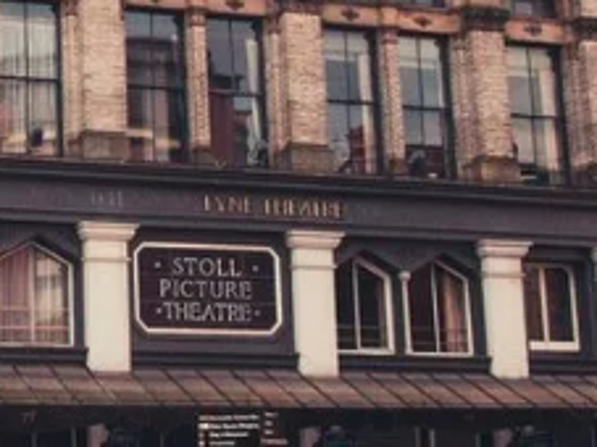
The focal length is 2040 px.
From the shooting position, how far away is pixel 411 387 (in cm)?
3687

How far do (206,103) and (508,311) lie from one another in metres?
7.05

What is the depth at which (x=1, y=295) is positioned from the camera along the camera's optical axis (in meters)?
35.0

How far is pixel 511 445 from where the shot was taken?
3822 centimetres

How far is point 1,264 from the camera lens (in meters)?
35.1

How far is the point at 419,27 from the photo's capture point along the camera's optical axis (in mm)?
39666

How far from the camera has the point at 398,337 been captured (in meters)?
38.2

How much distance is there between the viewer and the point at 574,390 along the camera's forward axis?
38504mm

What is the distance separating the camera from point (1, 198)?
114 ft

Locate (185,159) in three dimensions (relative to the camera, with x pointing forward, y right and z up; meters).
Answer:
(37.11, -2.06, 1.17)

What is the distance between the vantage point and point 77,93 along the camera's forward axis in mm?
36110

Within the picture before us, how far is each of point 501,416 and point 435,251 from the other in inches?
153

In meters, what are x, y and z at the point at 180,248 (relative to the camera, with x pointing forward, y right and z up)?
(36.31, -2.11, -0.45)

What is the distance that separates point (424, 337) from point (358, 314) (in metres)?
1.43

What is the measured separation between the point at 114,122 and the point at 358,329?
606 cm

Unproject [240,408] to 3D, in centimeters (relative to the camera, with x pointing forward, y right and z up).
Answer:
(3404, -97, -309)

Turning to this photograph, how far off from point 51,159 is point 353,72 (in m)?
6.92

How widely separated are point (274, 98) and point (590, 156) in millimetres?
6777
